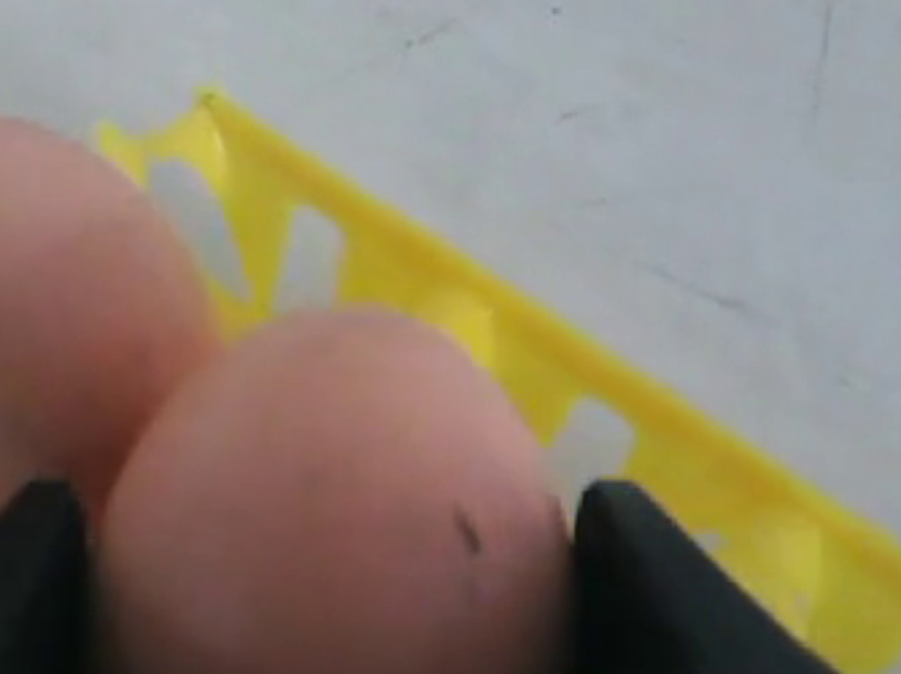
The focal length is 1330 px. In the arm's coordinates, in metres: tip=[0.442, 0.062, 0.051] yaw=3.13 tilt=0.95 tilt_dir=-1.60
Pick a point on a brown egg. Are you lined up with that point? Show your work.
Brown egg: pixel (325, 648)
Spot straight below the gripper: (332, 579)
Error right in the picture ≈ -0.002 m
Error up in the picture ≈ -0.013 m
Picture right, in the arm's axes = (cos(yaw), sin(yaw)) = (cos(3.13), sin(3.13)) = (-1.000, 0.012)
Picture up, in the arm's axes = (-sin(yaw), cos(yaw)) = (-0.012, -1.000)
Move = error right * picture right + error up * picture up = -0.002 * (-1.000, 0.012) + (-0.013) * (-0.012, -1.000) = (0.002, 0.013) m
Goal = tip + move = (0.442, 0.062) + (0.002, 0.013) = (0.444, 0.075) m
Length of the move = sqrt(0.002^2 + 0.013^2) = 0.013 m
Lined up (within 0.02 m)? 0.013 < 0.02, so yes
